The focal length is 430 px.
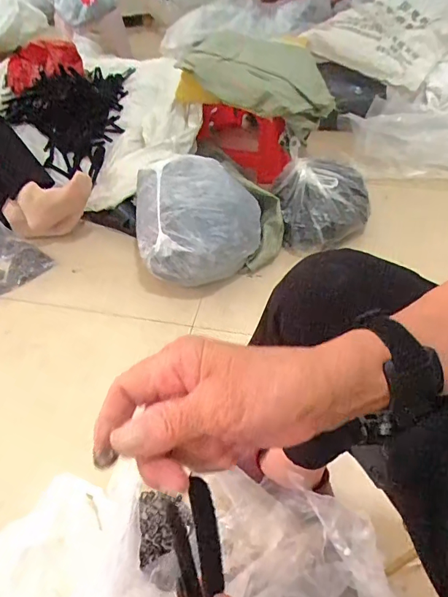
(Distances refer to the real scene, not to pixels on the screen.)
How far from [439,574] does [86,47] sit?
2.172 metres

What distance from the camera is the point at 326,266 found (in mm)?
388

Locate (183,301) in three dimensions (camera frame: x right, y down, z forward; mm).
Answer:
(-96, 8, 1004)

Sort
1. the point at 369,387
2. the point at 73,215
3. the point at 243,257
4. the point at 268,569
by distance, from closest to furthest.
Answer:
the point at 369,387 → the point at 268,569 → the point at 243,257 → the point at 73,215

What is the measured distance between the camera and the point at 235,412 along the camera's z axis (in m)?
0.209

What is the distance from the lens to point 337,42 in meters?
1.251

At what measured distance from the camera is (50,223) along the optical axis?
1107 mm

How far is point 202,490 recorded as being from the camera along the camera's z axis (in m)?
0.242

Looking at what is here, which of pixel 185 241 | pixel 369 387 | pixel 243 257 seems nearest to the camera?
pixel 369 387

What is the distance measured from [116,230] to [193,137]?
13.24 inches

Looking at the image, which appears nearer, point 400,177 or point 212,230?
point 212,230

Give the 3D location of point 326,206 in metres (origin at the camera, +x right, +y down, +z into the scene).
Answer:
(0.247, -0.222, 1.029)

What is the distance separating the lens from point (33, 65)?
1394 mm

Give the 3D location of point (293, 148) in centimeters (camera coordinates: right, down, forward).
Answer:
(18.5, -39.9, 114.0)

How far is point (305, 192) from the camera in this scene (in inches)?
41.10

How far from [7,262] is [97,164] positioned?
1.336ft

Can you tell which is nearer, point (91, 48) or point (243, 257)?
point (243, 257)

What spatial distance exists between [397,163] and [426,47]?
0.317 metres

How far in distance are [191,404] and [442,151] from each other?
1.190m

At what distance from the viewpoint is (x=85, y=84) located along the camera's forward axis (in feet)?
4.338

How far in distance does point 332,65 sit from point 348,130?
25.9 cm

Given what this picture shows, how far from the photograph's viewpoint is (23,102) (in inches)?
54.04

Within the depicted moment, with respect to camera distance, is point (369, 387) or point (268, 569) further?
point (268, 569)
